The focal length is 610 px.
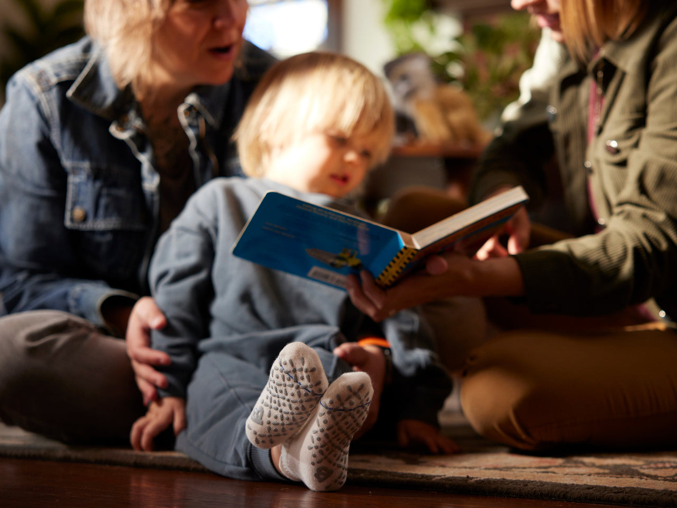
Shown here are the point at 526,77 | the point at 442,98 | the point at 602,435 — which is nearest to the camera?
the point at 602,435

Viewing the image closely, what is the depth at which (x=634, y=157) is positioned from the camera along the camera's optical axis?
3.10 ft

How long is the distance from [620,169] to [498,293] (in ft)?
1.09

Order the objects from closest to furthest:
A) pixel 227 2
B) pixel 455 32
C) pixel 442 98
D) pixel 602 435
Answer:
1. pixel 602 435
2. pixel 227 2
3. pixel 442 98
4. pixel 455 32

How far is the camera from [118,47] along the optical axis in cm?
109

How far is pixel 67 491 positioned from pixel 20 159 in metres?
0.65

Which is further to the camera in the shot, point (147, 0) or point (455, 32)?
point (455, 32)

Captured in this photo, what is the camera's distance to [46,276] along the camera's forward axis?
107 cm

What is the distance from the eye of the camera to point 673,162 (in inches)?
35.4

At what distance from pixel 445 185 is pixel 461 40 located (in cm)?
91

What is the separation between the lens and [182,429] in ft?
2.82

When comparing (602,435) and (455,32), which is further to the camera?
(455,32)

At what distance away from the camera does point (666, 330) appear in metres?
1.00

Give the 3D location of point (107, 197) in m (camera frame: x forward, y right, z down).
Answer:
(1.12, -0.42, -0.10)

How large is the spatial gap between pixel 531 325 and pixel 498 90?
186cm

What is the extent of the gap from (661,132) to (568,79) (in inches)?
10.5

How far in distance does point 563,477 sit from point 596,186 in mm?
573

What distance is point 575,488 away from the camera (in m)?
0.65

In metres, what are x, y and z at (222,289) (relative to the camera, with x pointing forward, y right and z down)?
(0.96, -0.18, 0.06)

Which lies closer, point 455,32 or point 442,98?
point 442,98

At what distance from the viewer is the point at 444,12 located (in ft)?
11.9

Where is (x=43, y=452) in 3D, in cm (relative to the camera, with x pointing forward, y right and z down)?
(87, -42, 28)

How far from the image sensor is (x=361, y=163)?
1057 mm
